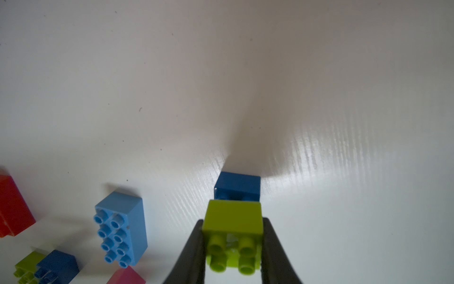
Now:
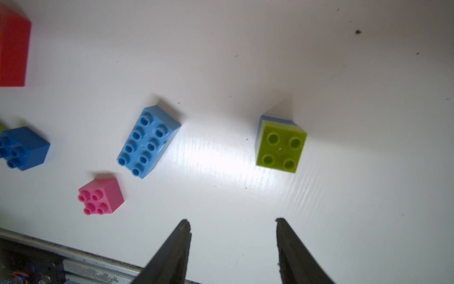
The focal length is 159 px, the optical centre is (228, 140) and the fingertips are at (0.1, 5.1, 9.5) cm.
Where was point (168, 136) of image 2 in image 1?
[126, 222]
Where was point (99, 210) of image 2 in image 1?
out of view
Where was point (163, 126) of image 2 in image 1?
[117, 214]
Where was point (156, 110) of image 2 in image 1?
[109, 199]
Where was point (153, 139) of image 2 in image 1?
[118, 230]
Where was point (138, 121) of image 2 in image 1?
[95, 221]
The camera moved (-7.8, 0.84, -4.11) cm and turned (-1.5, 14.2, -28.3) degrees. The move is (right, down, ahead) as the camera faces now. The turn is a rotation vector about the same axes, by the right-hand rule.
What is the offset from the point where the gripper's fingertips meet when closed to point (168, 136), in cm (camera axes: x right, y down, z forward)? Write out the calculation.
Match in image 1: (126, 222)
Lens distortion: small
Without the rotation = (126, 222) rotated by (1.5, -14.2, 28.3) degrees = (25, 154)
Disparity in x = 25 - 168 = -143 px
Pixels from centre = 25 - 228 = -203 px
Depth = (focal length × move right - pixels from centre × move ahead) / disparity = (159 × (-7.8) - (-203) × (-4.11)) / (-143) = (-1240.2 - 834.33) / (-143) = -2074.53 / (-143) = 14.5 cm
Right of the camera = (x - centre x) × depth / focal length = (168 - 228) × 14.5 / 159 = -5.5 cm
Down from the camera = (y - centre y) × depth / focal length = (136 - 140) × 14.5 / 159 = -0.4 cm
From the fingertips = (right, down, depth) - fingertips = (-5.5, -0.4, 14.5) - (0.1, 5.1, 9.5) = (-5.6, -5.5, 5.0) cm
Between the fingers? no
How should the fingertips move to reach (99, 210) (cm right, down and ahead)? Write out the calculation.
Match in image 1: out of view, so can't triangulate
Depth ≈ 18.2 cm
Right of the camera ≈ -14.9 cm
Down from the camera ≈ 7.5 cm
From the fingertips = (right, down, depth) - fingertips = (-14.9, 7.5, 18.2) - (0.1, 5.1, 9.5) = (-15.0, 2.4, 8.7) cm
Between the fingers? no
